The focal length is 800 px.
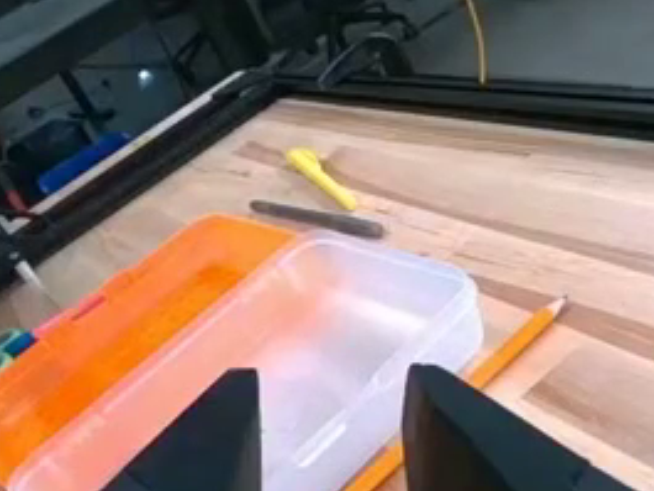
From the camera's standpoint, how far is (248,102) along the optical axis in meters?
0.826

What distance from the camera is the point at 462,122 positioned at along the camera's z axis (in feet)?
1.947

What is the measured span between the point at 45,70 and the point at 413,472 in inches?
42.42

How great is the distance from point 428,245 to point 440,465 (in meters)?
0.395

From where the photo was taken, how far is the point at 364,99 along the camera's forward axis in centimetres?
71.2

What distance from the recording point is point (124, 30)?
111.2 cm

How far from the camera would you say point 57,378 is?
1.593ft

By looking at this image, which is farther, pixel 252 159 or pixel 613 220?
pixel 252 159

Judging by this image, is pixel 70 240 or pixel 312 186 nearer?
pixel 312 186

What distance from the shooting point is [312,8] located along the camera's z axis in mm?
3686

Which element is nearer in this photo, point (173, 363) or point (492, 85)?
point (173, 363)

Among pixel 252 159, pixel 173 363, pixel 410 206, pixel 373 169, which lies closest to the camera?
pixel 173 363

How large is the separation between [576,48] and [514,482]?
10.003ft

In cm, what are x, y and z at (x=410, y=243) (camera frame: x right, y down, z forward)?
(4.9, -0.1, 48.7)

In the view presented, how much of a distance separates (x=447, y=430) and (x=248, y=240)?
446 millimetres

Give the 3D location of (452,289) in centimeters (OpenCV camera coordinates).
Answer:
(5.6, 2.0, 37.1)

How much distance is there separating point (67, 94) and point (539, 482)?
431.8 centimetres

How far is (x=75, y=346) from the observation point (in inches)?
19.26

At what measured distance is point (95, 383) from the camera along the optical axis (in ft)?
1.581

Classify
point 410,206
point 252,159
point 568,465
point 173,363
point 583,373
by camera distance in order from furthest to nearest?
point 252,159 > point 410,206 > point 173,363 > point 583,373 > point 568,465

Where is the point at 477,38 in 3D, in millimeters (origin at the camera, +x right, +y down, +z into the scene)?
(619, -865, 3421)

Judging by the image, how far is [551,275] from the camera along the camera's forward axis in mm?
406

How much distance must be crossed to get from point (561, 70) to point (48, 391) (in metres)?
2.605
